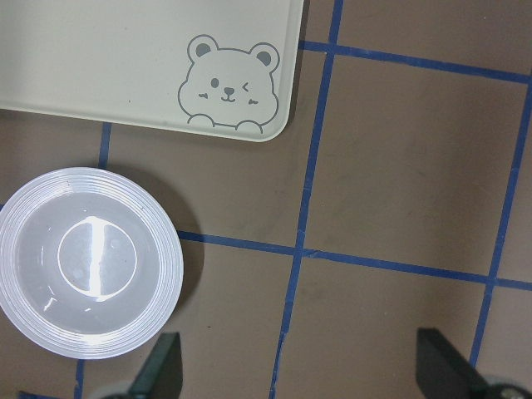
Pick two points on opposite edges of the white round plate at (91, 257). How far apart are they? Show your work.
Real span ~ 22.4 cm
Edge pixels: (91, 169), (91, 358)
Apparent span = 358 - 169 = 189 px
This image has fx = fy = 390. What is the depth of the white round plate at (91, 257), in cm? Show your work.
Depth = focal length * real span / apparent span = 390 * 22.4 / 189 = 46.2 cm
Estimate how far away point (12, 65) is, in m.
0.44
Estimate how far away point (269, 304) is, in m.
0.47
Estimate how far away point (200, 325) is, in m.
0.47
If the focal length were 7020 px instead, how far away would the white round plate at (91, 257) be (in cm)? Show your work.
Depth = focal length * real span / apparent span = 7020 * 22.4 / 189 = 832.0 cm
